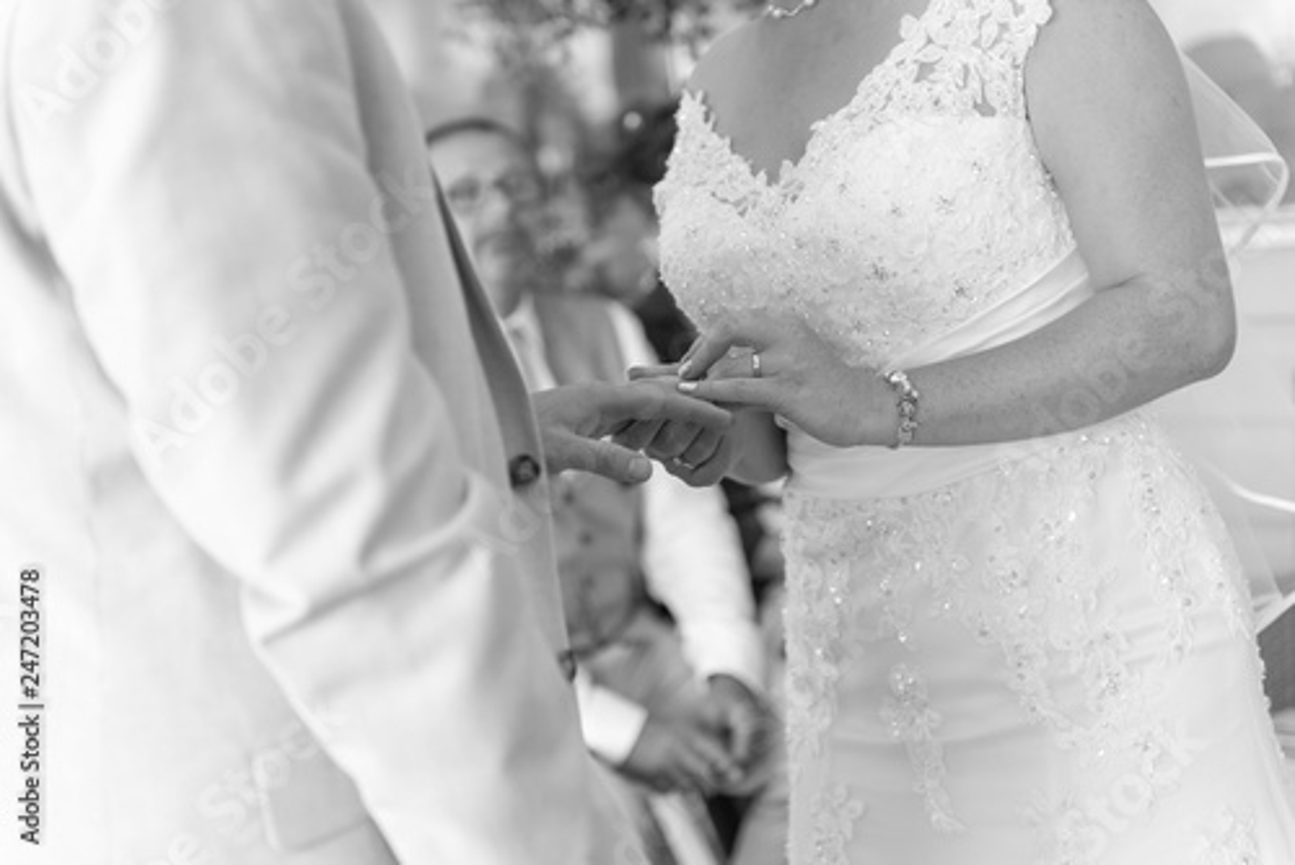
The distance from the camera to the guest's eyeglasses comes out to 3.19 metres.
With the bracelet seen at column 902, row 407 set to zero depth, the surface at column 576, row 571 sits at 1.02 metres.
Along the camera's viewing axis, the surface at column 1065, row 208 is 2.03 metres out.
